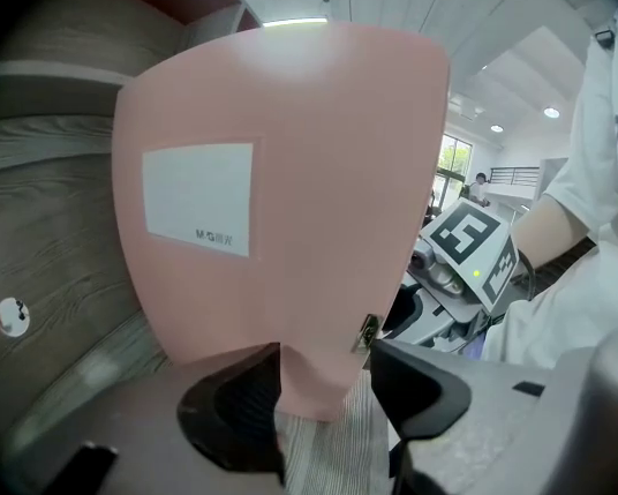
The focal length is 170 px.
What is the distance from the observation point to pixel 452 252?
12.4 cm

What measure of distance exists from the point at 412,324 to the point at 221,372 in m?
0.158

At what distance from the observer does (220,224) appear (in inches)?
3.34

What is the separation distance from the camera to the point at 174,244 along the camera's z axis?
0.318ft

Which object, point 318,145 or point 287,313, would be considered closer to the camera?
point 318,145

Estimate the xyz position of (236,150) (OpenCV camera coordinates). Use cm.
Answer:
(-3.4, -4.5, 7.3)

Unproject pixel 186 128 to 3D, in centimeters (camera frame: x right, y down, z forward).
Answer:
(-6.7, -6.5, 7.5)

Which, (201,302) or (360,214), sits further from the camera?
(201,302)

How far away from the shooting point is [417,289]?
0.163m

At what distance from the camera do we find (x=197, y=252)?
0.308ft

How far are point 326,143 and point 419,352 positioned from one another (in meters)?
0.095

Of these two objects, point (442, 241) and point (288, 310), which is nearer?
point (288, 310)

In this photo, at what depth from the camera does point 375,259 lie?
74mm

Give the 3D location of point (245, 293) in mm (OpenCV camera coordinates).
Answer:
(-36, 26, 94)

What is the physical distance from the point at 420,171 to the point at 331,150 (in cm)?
3.7

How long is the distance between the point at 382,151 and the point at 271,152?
0.151 feet

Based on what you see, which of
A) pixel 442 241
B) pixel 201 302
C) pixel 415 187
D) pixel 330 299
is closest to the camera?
pixel 415 187

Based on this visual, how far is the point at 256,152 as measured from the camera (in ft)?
0.235

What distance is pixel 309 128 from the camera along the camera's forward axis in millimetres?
65

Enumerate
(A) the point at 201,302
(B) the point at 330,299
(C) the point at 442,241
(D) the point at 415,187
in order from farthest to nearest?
(C) the point at 442,241 → (A) the point at 201,302 → (B) the point at 330,299 → (D) the point at 415,187

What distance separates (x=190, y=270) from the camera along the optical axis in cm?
10.0

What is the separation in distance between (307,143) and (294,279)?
6.2 cm

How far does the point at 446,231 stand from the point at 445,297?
0.063 meters
